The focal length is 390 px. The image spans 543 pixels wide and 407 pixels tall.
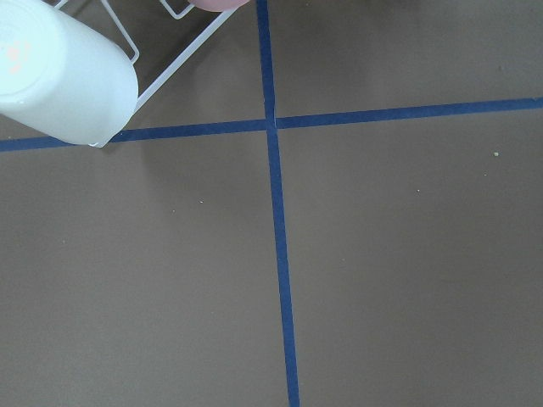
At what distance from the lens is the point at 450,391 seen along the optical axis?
35.5 centimetres

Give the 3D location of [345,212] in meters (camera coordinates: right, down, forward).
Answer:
(0.065, 0.006, 0.348)

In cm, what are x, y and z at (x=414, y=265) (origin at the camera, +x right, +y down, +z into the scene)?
(12.7, 5.3, 35.1)

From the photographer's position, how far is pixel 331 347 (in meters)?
0.353

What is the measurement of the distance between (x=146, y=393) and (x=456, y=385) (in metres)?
0.279

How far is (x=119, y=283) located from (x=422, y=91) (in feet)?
1.035

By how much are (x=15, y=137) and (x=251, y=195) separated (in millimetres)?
212

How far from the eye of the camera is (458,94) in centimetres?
34.5

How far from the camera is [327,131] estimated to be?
1.133 feet

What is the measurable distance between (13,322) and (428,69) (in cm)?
42.9

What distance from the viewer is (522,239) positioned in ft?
1.150

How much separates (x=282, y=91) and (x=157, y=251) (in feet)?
0.582

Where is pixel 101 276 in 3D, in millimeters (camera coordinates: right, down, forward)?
(-150, 63, 348)

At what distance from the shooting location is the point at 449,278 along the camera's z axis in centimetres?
35.1

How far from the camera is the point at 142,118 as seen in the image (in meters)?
0.343

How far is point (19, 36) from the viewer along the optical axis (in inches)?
7.19

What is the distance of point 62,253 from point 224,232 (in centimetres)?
14.4

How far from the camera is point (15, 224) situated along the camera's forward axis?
346 millimetres
